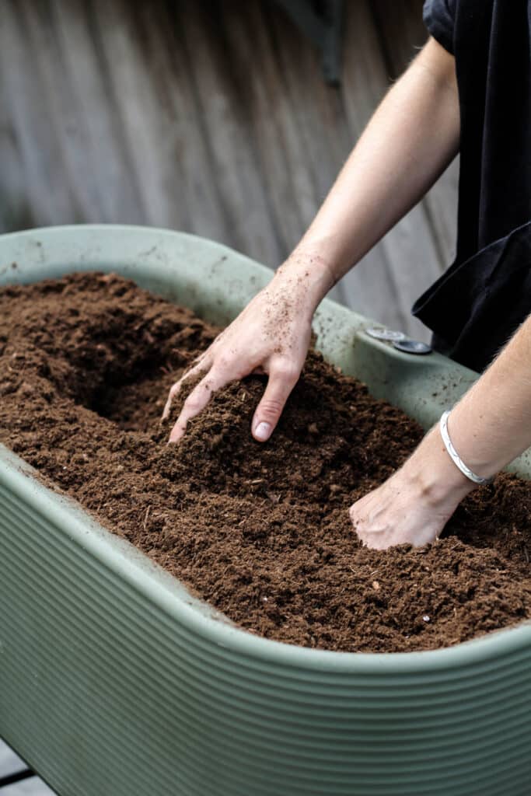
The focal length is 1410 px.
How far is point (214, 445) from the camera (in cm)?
122.7
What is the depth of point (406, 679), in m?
0.965
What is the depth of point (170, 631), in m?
1.015
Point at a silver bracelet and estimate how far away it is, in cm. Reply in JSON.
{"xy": [456, 455], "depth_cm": 112.6}
